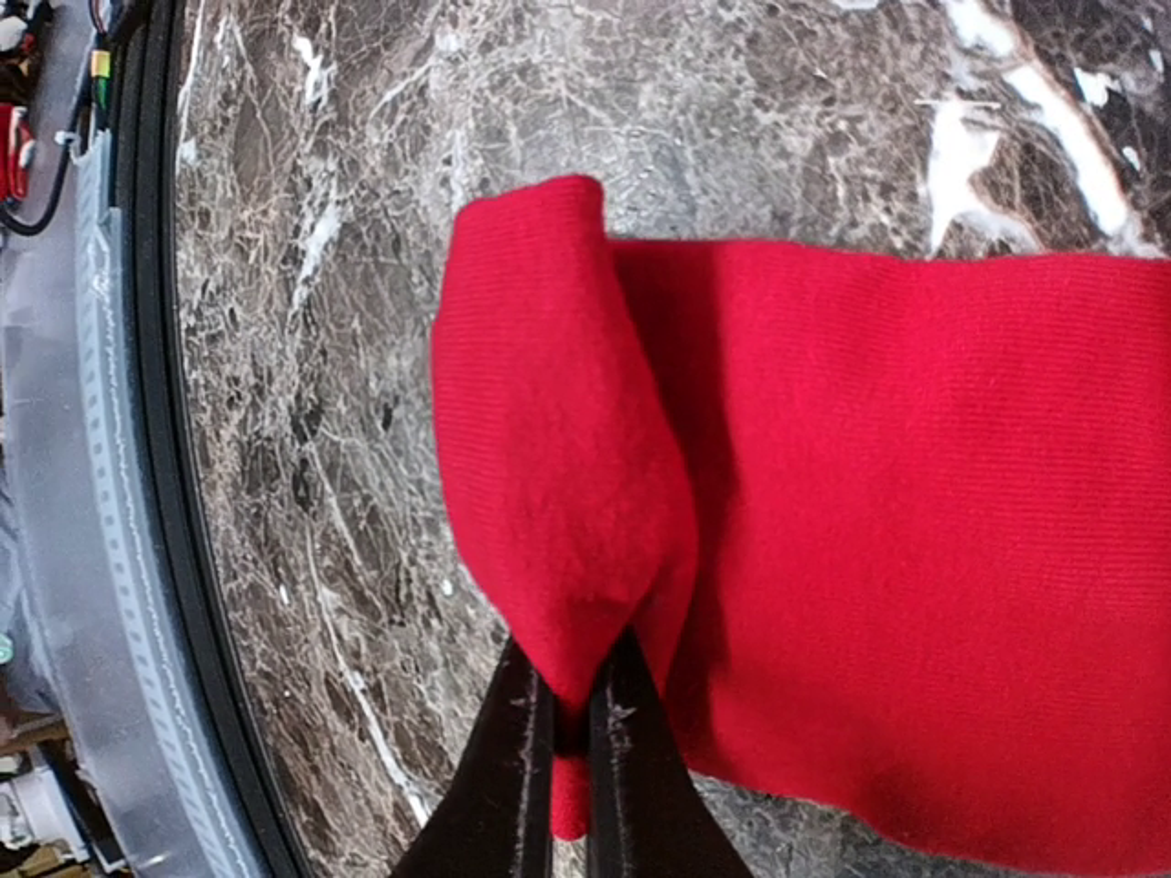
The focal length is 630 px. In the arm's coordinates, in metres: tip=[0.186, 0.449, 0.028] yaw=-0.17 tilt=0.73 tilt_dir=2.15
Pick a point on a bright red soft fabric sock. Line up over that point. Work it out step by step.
Bright red soft fabric sock: pixel (864, 485)
Going straight down, the gripper lands at: (635, 622)
Error right in the picture ≈ 0.034 m
Error up in the picture ≈ 0.026 m
Picture right, in the arm's axes = (cos(yaw), sin(yaw)) = (cos(-0.17), sin(-0.17)) = (0.986, -0.169)
Picture up, in the arm's axes = (-sin(yaw), cos(yaw)) = (0.169, 0.986)
Move = error right · picture right + error up · picture up = 0.034 · (0.986, -0.169) + 0.026 · (0.169, 0.986) = (0.038, 0.020) m
Goal = tip + move = (0.186, 0.449) + (0.038, 0.020) = (0.224, 0.469) m
Distance to move = √(0.038² + 0.020²) = 0.043 m
Lined up already (within 0.02 m)? 0.043 ≥ 0.02, so no
